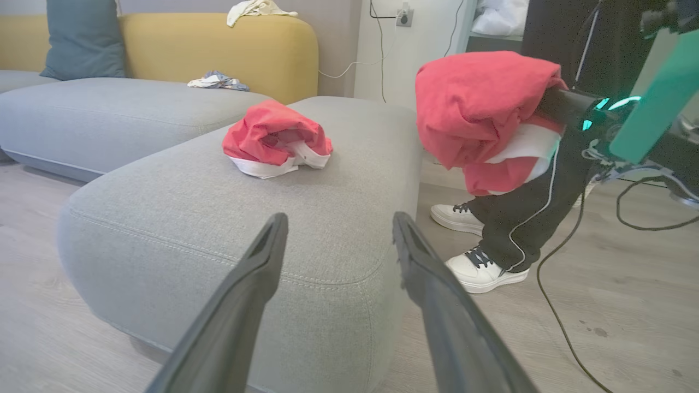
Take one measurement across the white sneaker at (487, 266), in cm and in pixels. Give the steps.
Real size ≈ 11.2 cm
Endpoints: (482, 250), (494, 288)
Size in pixels = √((494 − 482)² + (288 − 250)²) = 40 px
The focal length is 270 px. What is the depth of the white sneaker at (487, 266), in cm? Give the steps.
Distance = focal length × real size ÷ size in pixels = 270 × 11.2 ÷ 40 = 75.6 cm
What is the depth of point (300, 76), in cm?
131.0
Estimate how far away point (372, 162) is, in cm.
54.4
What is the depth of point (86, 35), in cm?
125.4
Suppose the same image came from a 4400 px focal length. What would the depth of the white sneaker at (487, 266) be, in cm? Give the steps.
Distance = focal length × real size ÷ size in pixels = 4400 × 11.2 ÷ 40 = 1232.0 cm
